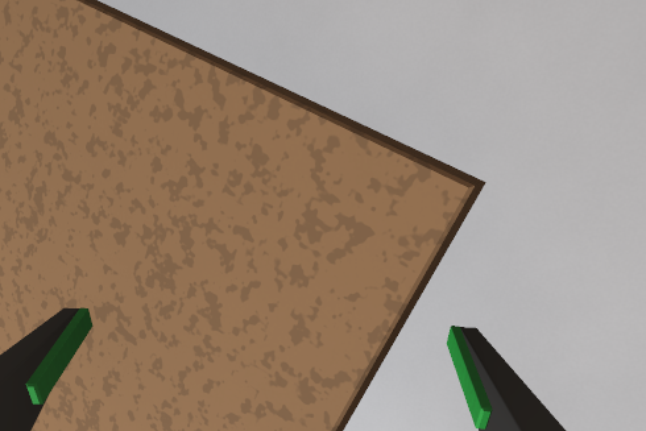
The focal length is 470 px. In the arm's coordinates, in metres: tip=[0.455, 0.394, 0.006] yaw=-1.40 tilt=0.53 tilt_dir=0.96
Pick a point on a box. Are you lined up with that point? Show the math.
Box: at (110, 208)
Spot straight below the gripper: (308, 299)
Gap right in the image: about -0.040 m
Gap up in the image: about 0.029 m
Image right, in the arm's axes = (cos(yaw), sin(yaw)) = (cos(-1.40), sin(-1.40)) = (0.170, -0.985)
Image up, in the arm's axes = (-sin(yaw), cos(yaw)) = (0.985, 0.170)
Move = gap right * image right + gap up * image up = -0.040 * (0.170, -0.985) + 0.029 * (0.985, 0.170) = (0.022, 0.044) m
Goal = tip + move = (0.455, 0.394) + (0.022, 0.044) = (0.477, 0.438) m
Distance to move = sqrt(0.022^2 + 0.044^2) = 0.049 m
Lined up (within 0.02 m)? 0.049 >= 0.02, so no
